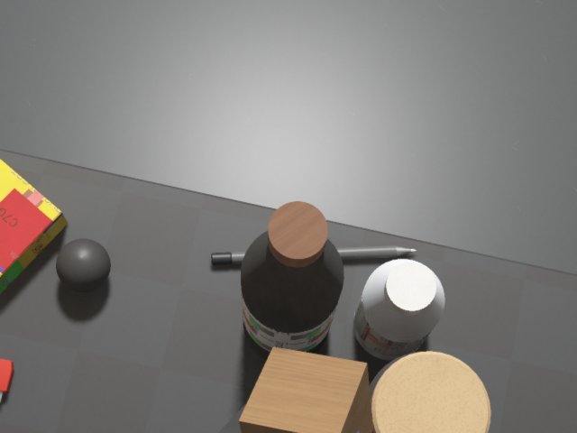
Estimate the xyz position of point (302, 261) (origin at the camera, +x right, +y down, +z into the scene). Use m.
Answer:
(0.007, 0.022, 0.570)

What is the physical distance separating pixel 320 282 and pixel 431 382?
86 millimetres

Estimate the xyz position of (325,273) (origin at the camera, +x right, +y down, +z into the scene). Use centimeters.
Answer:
(2.0, 3.1, 62.6)

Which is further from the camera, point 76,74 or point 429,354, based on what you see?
point 76,74

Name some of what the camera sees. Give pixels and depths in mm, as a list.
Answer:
- bottle [290, 282]: 612 mm

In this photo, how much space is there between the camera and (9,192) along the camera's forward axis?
0.783 metres

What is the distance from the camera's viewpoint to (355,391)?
56.9 centimetres

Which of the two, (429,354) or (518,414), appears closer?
(429,354)

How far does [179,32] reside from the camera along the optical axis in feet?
5.790

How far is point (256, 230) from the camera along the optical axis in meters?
0.809

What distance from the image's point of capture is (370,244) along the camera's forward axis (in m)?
0.809

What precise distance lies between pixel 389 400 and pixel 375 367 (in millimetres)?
146

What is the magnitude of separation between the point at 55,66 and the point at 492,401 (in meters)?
1.141

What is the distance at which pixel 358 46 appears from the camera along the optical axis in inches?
69.53

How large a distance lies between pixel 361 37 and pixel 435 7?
130 millimetres

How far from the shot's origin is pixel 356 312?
0.765 meters

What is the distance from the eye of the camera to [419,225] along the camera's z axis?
168.5cm

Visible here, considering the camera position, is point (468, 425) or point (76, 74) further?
point (76, 74)
